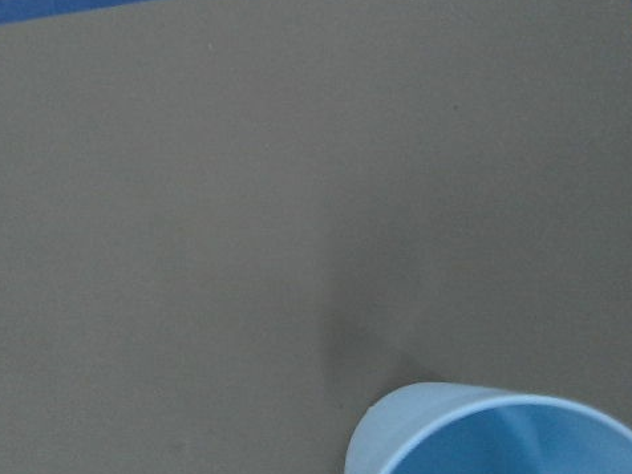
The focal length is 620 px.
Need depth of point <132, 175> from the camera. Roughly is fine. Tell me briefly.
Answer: Estimated at 216 millimeters.
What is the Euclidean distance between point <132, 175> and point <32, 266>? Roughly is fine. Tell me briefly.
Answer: Roughly 46 millimeters in a straight line.
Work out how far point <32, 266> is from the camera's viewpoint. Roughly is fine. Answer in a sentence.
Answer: I'd say 212 millimeters.
